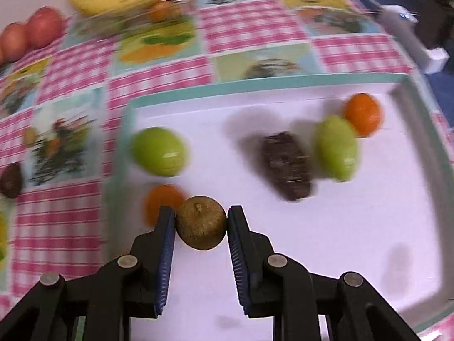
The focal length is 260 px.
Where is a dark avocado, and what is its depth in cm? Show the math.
Position in the image: (287, 166)
Opposite edges: (270, 135), (301, 199)
Size in pixels = √((301 − 270)² + (199 − 135)²) = 71 px
Actual size ≈ 5.3 cm
Depth = focal length × actual size ÷ size in pixels = 260 × 5.3 ÷ 71 = 19.4 cm
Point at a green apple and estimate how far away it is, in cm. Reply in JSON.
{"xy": [160, 151], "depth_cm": 19.4}
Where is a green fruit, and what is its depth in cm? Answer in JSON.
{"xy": [337, 148], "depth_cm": 16.9}
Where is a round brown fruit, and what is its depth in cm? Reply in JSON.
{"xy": [202, 222], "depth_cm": 11.2}
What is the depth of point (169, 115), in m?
0.250
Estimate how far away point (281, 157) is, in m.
0.179
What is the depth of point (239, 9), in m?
0.326
